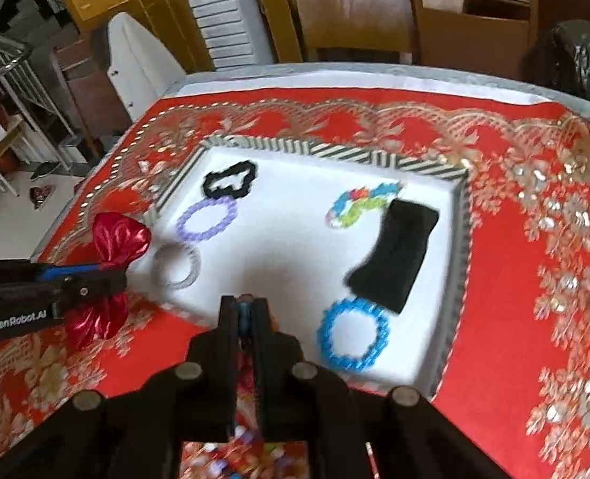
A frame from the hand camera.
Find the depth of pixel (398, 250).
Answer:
0.270m
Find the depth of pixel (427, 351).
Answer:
0.243m
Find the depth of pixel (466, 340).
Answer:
0.243m
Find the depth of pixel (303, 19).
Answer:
0.839m
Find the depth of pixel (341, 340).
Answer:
0.263m
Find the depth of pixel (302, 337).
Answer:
0.271m
